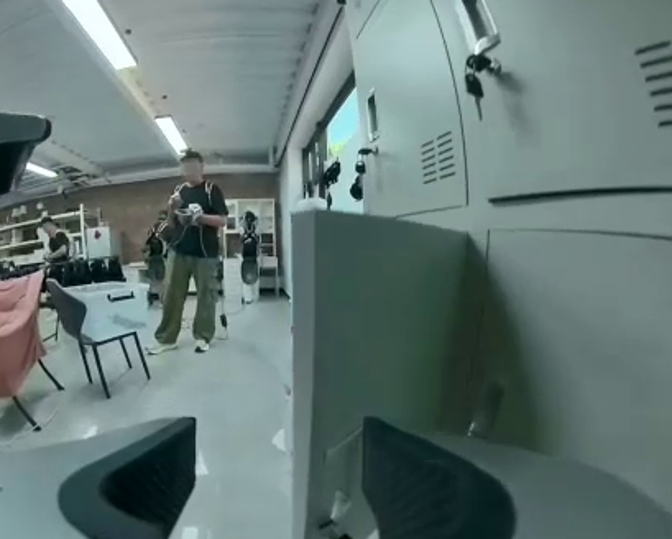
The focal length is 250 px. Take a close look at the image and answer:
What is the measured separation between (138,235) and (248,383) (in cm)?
419.0

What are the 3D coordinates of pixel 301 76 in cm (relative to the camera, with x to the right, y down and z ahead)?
(-26.0, -201.3, 227.0)

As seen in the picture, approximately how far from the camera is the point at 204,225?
1.845 m

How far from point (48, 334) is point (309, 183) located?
4183mm

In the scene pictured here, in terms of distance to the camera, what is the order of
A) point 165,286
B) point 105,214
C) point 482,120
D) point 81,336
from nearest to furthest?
point 482,120 → point 81,336 → point 165,286 → point 105,214

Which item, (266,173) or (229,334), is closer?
(229,334)

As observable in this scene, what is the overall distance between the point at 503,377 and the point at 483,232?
0.151 metres

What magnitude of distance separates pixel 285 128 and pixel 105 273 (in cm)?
314.1

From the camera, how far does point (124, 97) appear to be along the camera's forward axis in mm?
1964

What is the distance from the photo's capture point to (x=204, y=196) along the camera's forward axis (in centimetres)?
186.2

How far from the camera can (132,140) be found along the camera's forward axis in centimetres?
290.7

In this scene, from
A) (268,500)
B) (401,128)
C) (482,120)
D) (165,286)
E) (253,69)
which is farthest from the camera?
(253,69)

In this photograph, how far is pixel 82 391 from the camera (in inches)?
38.62

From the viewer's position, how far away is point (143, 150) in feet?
10.902

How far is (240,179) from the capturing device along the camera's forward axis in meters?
4.398

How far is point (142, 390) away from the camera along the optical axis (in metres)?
1.176

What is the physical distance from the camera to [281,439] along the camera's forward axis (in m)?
0.994

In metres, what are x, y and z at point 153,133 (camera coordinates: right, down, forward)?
(-2.650, -2.206, 2.949)

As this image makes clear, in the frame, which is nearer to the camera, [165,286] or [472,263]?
[472,263]

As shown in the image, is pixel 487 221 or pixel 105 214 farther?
pixel 105 214

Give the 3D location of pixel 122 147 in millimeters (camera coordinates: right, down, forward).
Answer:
(-3375, -2196, 2983)

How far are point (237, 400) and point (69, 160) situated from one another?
498.9 centimetres

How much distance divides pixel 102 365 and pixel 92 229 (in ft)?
11.345
